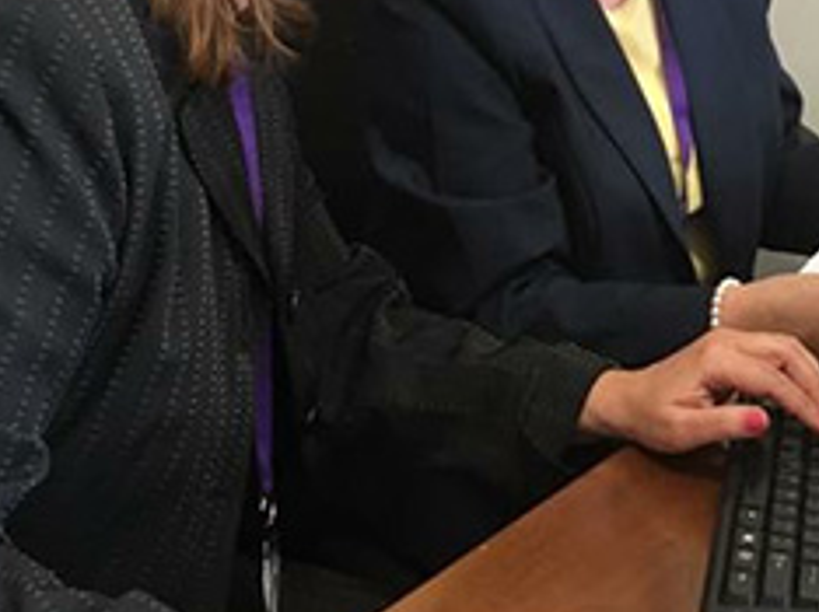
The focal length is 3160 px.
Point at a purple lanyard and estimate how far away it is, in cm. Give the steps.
Pixel: (260, 215)
Endpoints: (246, 71), (271, 512)
Apparent size = √((271 − 246)² + (512 − 71)²) = 442 px
True size ≈ 26.2 cm
Distance = focal length × true size ÷ apparent size = 3160 × 26.2 ÷ 442 = 187.3 cm
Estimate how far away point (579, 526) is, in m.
1.683
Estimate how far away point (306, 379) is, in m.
1.935
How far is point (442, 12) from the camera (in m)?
2.103
